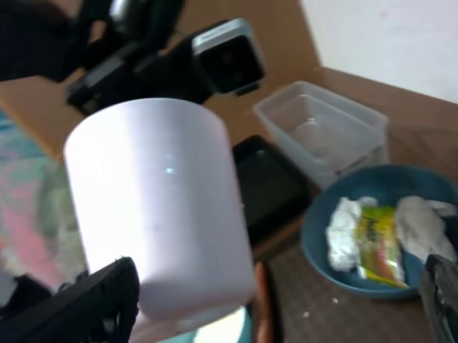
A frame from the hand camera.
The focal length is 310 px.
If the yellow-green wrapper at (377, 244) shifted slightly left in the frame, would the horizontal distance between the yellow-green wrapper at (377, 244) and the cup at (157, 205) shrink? Yes.
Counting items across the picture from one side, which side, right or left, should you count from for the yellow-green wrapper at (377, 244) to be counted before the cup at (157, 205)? Right.
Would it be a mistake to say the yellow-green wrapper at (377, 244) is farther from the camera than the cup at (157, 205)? No.
